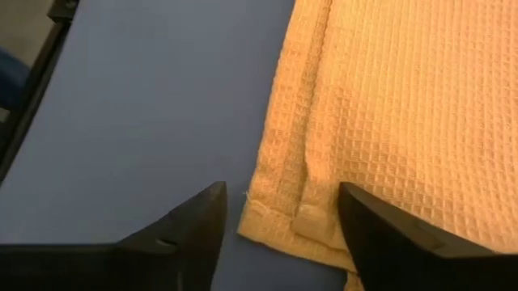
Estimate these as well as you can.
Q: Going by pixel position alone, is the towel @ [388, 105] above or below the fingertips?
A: The towel @ [388, 105] appears above the fingertips in the photo.
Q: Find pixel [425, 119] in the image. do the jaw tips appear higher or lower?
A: In the image, the jaw tips appear lower than pixel [425, 119].
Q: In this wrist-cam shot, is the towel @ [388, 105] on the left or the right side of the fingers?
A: Pretty sure it's right.
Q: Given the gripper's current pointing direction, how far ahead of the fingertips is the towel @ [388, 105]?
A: I'd say 1.6 centimeters.
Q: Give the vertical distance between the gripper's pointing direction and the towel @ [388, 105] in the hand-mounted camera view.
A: Approximately 3.3 centimeters up.
